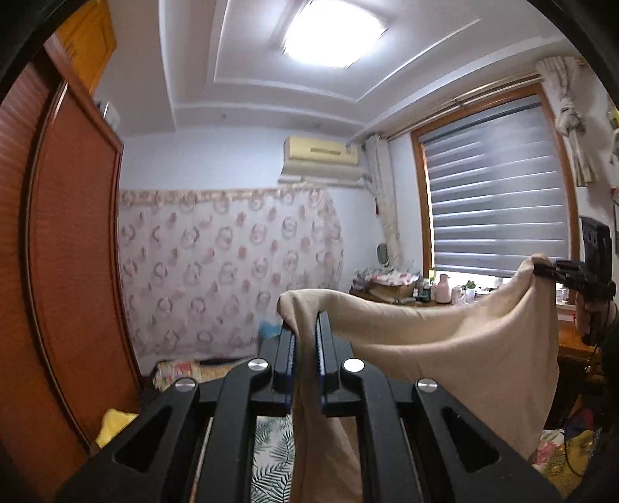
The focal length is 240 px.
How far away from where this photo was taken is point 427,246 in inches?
82.66

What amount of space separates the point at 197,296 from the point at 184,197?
35.20 inches

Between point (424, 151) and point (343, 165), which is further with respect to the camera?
point (343, 165)

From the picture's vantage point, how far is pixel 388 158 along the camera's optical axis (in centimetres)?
235.1

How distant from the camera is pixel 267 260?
2.245 m

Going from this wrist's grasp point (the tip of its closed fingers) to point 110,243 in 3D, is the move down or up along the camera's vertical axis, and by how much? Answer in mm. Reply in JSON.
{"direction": "up", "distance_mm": 102}

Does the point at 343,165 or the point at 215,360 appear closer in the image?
the point at 215,360

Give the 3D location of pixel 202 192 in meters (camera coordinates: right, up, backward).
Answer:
(-0.952, 0.583, -1.965)

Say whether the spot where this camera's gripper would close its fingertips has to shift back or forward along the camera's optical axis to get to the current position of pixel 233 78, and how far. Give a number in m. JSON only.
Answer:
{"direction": "forward", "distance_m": 1.276}

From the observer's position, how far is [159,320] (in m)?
1.806

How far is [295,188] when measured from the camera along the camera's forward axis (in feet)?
7.632

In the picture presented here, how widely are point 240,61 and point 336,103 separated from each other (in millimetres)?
1000

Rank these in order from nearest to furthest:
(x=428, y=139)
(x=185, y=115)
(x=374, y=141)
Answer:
(x=185, y=115) < (x=428, y=139) < (x=374, y=141)

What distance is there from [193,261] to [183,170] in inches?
33.76

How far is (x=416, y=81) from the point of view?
1.443 m

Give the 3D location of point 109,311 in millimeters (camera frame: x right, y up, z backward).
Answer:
(-929, -255, -813)

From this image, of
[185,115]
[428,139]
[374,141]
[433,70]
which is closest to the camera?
[433,70]

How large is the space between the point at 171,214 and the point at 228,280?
31.74 inches

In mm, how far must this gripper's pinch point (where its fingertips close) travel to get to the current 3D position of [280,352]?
45

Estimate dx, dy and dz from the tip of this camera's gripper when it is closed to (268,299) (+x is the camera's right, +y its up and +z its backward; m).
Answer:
(-0.368, -0.371, -2.122)

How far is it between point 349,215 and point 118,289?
2.291 metres

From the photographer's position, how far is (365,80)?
1524 mm

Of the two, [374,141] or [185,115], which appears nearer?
[185,115]

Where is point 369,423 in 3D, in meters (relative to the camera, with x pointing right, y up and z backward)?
(0.016, -0.043, -0.049)

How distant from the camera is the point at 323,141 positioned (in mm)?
2260

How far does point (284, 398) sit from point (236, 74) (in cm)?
200.1

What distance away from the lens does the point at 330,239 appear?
2482mm
